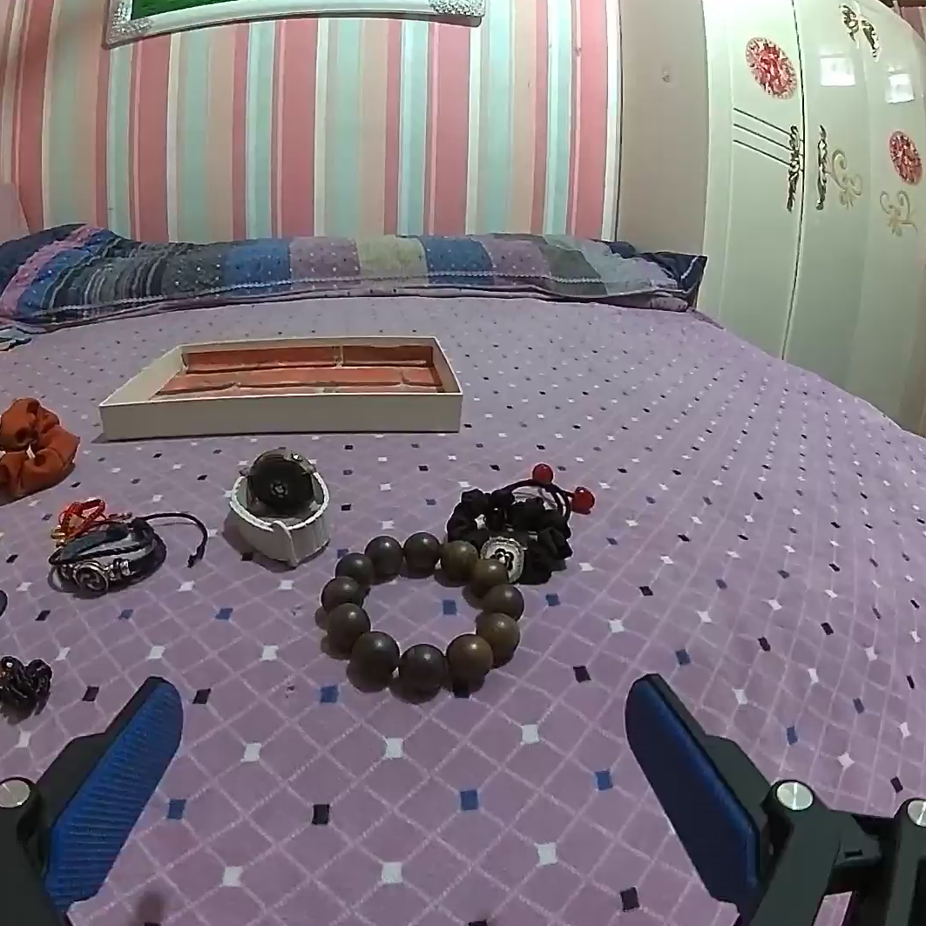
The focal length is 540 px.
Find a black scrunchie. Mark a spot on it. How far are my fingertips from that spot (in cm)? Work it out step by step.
Where the fingertips would meet: pixel (402, 679), depth: about 12.9 cm
Black scrunchie: pixel (537, 524), depth: about 29.8 cm
Forward = object depth - fingertip depth = 29.8 - 12.9 = 16.9 cm
Right of the fingertips: about 7.7 cm
Down from the fingertips: about -4.0 cm
Distance = sqrt(forward^2 + right^2 + down^2) = sqrt(16.9^2 + 7.7^2 + (-4.0)^2) = 19.0 cm
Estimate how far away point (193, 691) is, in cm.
20.8
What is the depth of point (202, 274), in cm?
114.9
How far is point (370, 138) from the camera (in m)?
1.511
